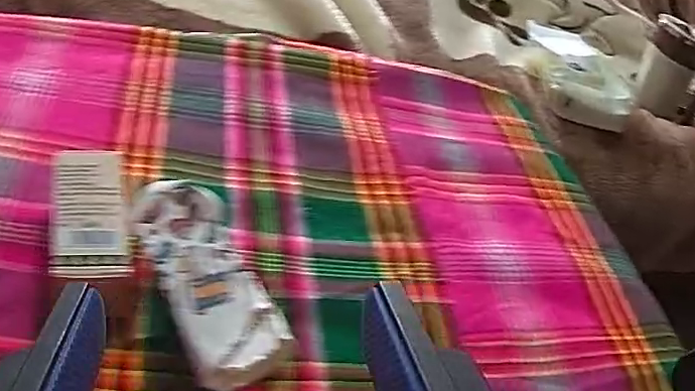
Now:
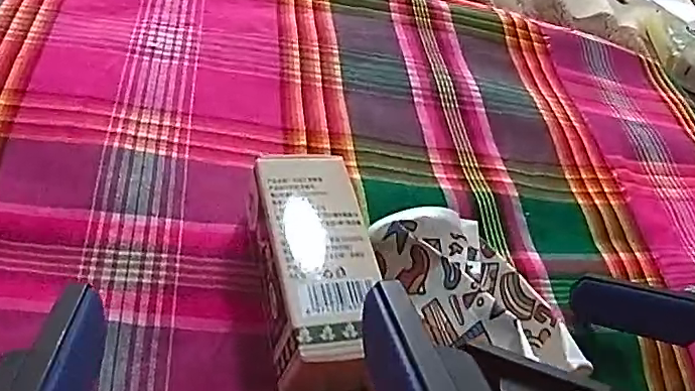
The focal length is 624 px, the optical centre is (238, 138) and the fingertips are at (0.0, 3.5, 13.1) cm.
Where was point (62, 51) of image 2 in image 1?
out of view
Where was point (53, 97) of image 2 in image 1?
out of view
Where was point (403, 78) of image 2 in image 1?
[222, 106]
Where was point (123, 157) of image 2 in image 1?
out of view
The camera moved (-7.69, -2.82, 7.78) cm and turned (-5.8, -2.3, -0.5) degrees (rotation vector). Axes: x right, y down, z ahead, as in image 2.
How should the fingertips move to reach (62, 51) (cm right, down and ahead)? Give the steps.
In image 1: out of view, so can't triangulate
Depth ≈ 26.9 cm
Right of the camera ≈ -7.9 cm
Down from the camera ≈ -3.9 cm
From the fingertips = (right, down, depth) − fingertips = (-7.9, -3.9, 26.9) − (0.0, 3.5, 13.1) = (-7.9, -7.4, 13.8) cm
Is that point where the fingertips would close? no
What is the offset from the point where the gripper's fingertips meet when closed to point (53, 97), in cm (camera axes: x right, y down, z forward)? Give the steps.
In image 1: out of view, so can't triangulate
Depth ≈ 24.9 cm
Right of the camera ≈ -7.6 cm
Down from the camera ≈ -1.7 cm
From the fingertips = (right, down, depth) − fingertips = (-7.6, -1.7, 24.9) − (0.0, 3.5, 13.1) = (-7.6, -5.2, 11.8) cm
Is that point where the fingertips would close? no
